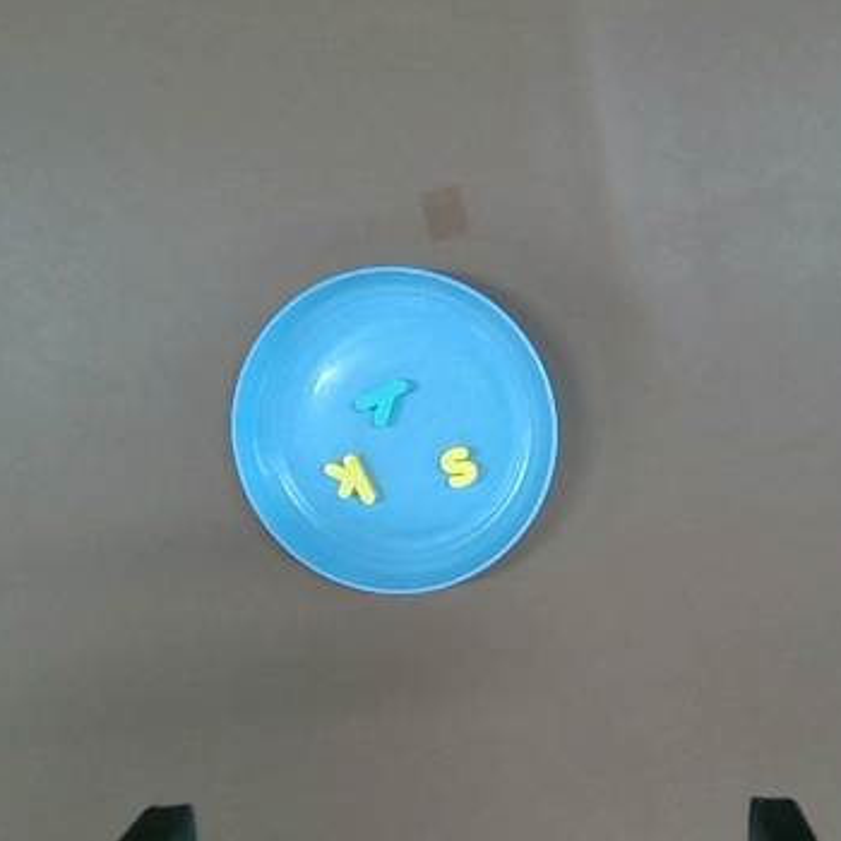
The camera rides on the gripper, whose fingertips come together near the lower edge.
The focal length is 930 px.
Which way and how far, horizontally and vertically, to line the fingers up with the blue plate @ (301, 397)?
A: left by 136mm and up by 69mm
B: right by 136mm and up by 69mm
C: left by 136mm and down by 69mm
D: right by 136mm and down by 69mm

A

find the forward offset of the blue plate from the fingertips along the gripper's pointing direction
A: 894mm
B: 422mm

B

